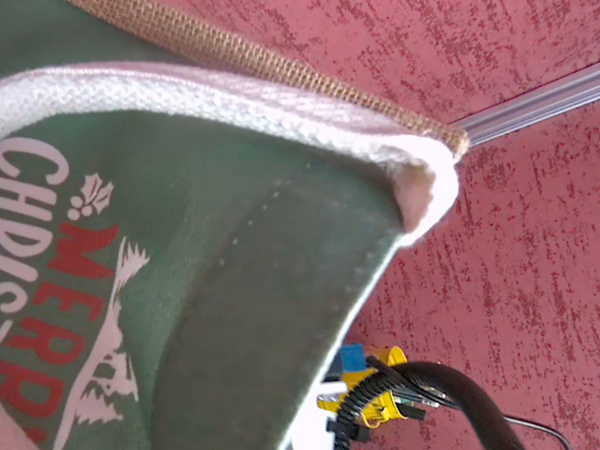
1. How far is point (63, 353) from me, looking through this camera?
13.0cm
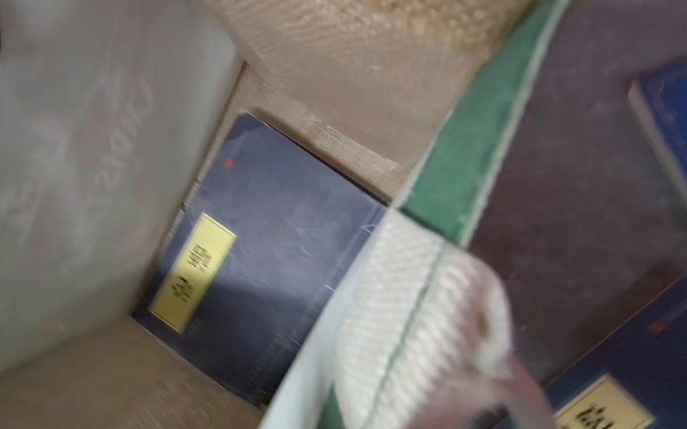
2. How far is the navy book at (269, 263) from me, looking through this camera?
27.0cm
